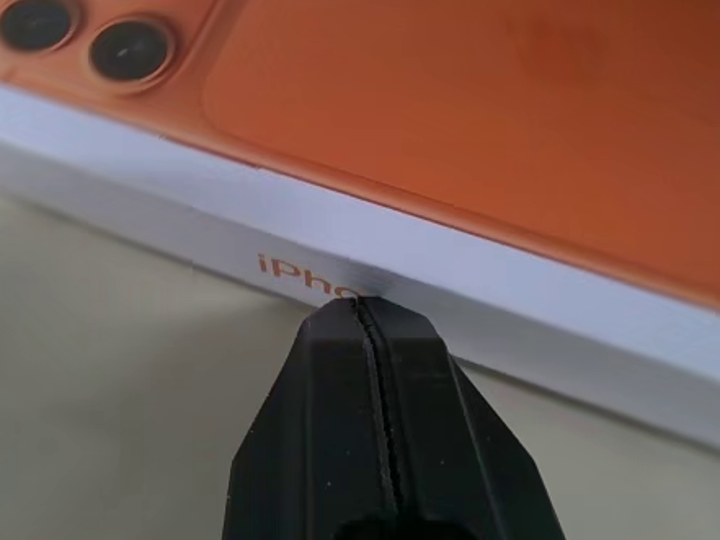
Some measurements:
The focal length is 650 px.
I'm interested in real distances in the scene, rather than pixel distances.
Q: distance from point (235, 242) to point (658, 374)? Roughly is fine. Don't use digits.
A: six centimetres
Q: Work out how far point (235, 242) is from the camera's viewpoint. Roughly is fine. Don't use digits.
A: nine centimetres
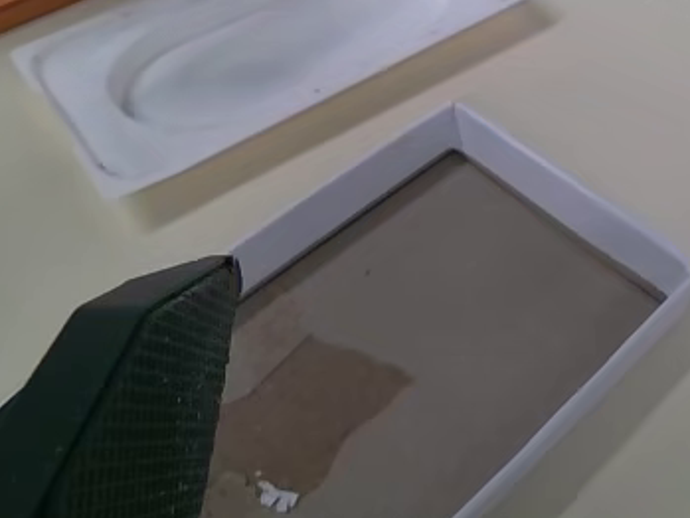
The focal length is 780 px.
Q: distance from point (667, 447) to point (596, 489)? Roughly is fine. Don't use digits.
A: two centimetres
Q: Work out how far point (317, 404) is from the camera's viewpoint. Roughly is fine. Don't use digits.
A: twenty centimetres
